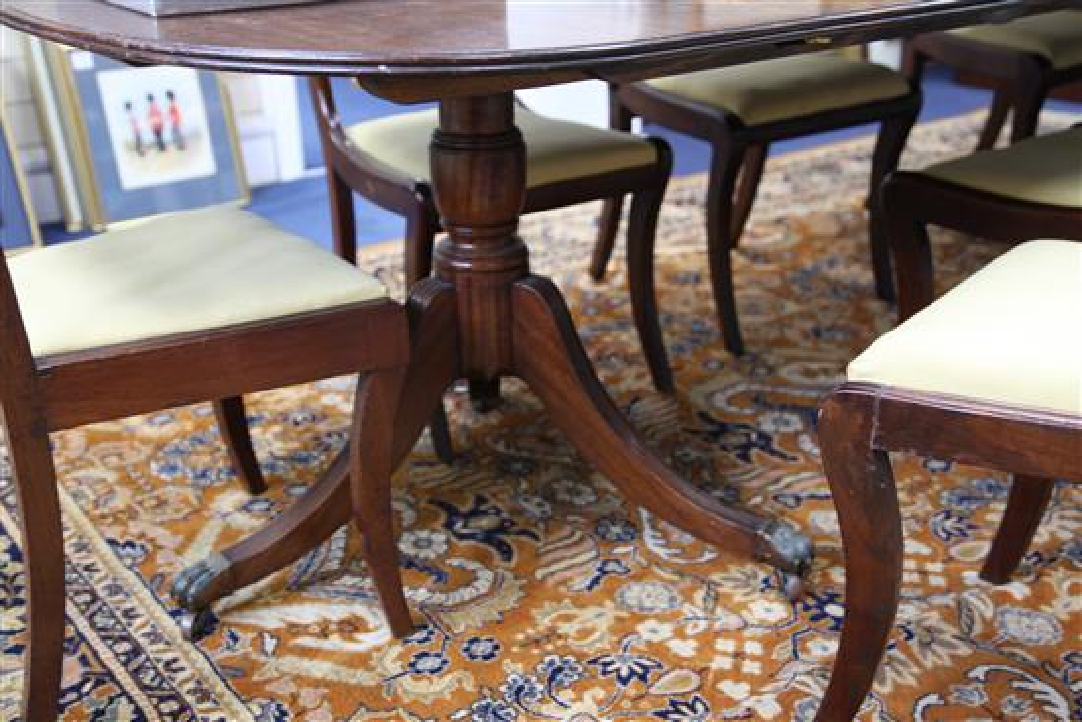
How far away does the brass caster on table leg near column 787, row 555 sit from the point where this was shot?
2.42 metres
What is the depth value of the wooden chair near column 549, row 187?
2.78 metres
what is distance of the picture glass near column 154, row 136 to the camera
4.02 metres
How far from the camera would you say point column 150, row 292 is?
2.18 metres
Please tell me the depth of the cream upholstered seat cushion near column 178, row 282 as seen from the camera.
2.21 metres
How far away does the chair leg near column 378, row 488 sit from the point where this was shot?
2.31 metres
nearer the camera? point column 335, row 142 or point column 929, row 361
point column 929, row 361
